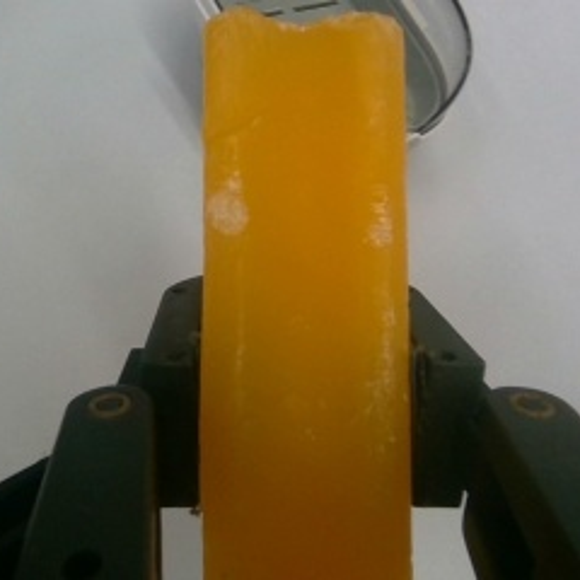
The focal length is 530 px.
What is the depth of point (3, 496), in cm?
6.6
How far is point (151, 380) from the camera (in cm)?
7.9
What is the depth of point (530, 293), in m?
0.235
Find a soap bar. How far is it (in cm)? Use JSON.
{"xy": [305, 346], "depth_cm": 7.4}
